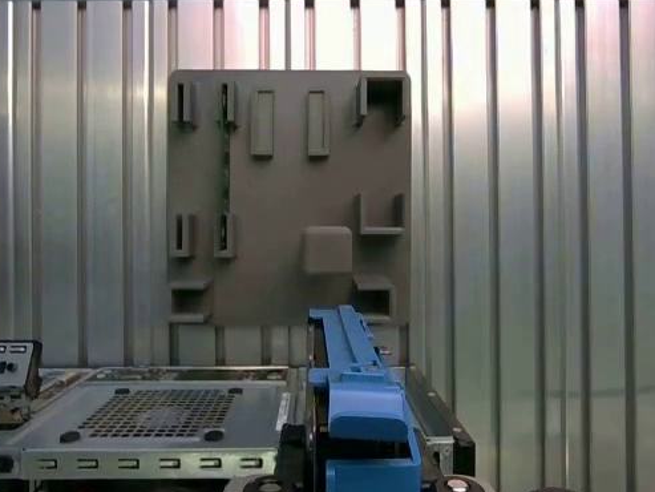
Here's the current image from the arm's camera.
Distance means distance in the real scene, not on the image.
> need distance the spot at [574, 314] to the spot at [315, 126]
0.279 m
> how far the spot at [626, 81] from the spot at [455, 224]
0.200 m
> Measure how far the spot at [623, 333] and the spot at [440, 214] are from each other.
0.194 m
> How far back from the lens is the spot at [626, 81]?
0.461 m
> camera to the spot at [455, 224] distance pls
0.459 m
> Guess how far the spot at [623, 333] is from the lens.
0.466 m
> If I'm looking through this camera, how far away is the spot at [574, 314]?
0.464 m
